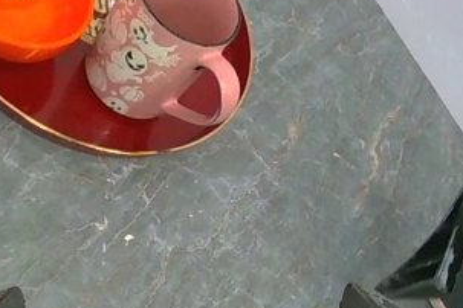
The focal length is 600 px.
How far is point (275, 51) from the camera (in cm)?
64.7
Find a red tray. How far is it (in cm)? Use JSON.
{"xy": [46, 95], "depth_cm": 48.3}
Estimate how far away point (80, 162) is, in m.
0.48
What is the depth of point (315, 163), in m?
0.61
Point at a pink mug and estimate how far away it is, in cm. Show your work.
Location: (174, 16)
Edge pixels: (101, 36), (234, 36)
Span in pixels = 234 - 101 = 133 px
True span ~ 10.2 cm
Depth = focal length * true span / span in pixels = 600 * 10.2 / 133 = 46.0 cm
